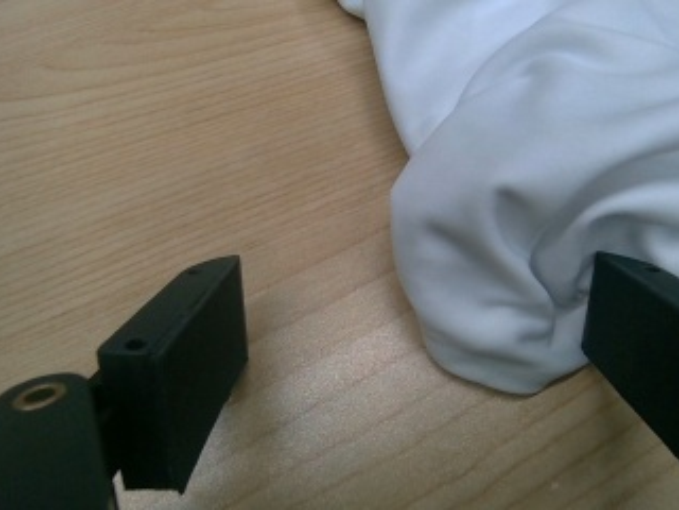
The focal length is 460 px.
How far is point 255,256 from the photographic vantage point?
11.7cm

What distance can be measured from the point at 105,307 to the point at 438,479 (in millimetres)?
85

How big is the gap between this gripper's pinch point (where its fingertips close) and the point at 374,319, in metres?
0.012

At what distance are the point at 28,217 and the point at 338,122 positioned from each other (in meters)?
0.086

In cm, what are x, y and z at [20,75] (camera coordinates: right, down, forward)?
(-9.8, -5.5, 14.7)

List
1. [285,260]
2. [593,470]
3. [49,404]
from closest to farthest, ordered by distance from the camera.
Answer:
[49,404]
[593,470]
[285,260]

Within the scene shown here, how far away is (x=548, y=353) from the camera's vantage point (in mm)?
84

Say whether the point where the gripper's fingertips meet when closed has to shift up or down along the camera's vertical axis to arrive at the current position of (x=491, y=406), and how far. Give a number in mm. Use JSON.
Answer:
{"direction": "down", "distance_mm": 25}

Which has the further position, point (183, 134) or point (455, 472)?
point (183, 134)

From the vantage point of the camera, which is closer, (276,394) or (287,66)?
(276,394)

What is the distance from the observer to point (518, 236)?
8.3 cm

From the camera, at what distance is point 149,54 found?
0.488 ft

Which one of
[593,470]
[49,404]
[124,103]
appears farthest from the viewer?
[124,103]

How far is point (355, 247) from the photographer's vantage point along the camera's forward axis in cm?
11.6

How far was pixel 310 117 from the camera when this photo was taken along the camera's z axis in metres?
0.135

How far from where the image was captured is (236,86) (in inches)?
5.56

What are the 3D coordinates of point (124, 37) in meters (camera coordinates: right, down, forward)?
(-0.069, -0.070, 0.153)

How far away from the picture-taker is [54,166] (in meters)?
0.132

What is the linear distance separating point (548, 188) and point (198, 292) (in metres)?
0.063

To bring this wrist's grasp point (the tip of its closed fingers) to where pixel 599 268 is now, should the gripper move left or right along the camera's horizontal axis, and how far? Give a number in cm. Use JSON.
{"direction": "right", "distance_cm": 3.1}

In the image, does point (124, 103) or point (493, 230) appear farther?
point (124, 103)

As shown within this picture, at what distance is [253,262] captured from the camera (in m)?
0.116

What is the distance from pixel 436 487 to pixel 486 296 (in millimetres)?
41

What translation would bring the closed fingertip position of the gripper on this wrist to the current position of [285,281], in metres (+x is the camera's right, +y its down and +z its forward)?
(-0.030, -0.001, 0.001)

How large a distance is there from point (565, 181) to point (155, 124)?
0.112 meters

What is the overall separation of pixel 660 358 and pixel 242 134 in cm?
11.3

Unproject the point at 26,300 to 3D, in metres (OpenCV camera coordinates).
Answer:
(-0.075, 0.011, 0.115)
